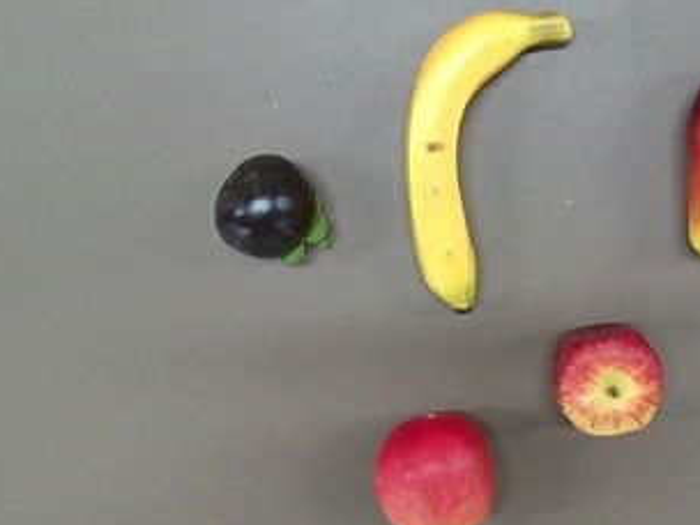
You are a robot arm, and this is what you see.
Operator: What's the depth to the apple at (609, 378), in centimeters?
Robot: 50.5
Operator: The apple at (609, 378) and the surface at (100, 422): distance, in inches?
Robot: 13.5
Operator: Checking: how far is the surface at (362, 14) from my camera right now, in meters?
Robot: 0.555
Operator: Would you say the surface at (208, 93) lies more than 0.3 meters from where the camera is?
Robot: yes
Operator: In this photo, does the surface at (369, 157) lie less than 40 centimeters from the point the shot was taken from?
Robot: no
